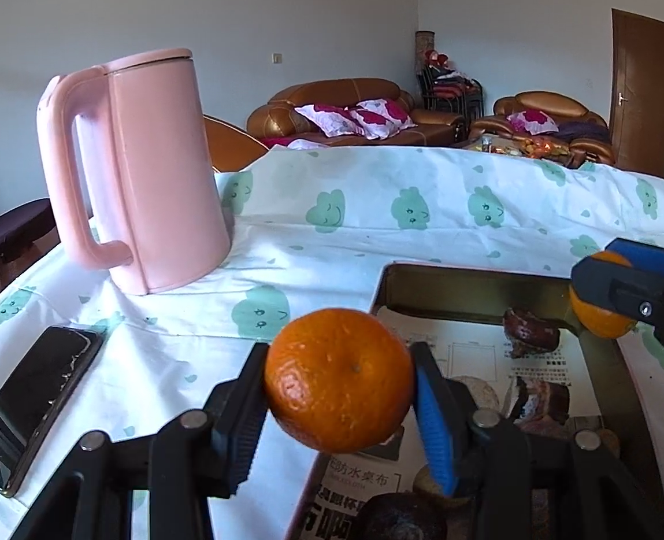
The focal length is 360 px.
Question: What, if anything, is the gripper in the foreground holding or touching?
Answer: It is holding an orange citrus fruit between its two jaws.

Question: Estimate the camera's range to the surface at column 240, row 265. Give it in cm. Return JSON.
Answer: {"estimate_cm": 32.9}

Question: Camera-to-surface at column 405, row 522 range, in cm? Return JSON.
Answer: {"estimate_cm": 10.7}

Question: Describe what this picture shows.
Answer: A robot gripper is at work over a table with a patterned white cloth, where a pink jug, a phone and a metal tray lined with newspaper sit, with brown sofas in the room behind.

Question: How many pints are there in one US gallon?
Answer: Eight pints

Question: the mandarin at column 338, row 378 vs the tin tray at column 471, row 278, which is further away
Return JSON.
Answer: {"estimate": "tin tray"}

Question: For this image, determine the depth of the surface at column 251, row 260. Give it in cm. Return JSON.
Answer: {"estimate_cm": 33.7}

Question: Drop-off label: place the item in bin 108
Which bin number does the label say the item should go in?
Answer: Bin 108

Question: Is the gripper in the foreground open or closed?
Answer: Partly open, closed around a fruit

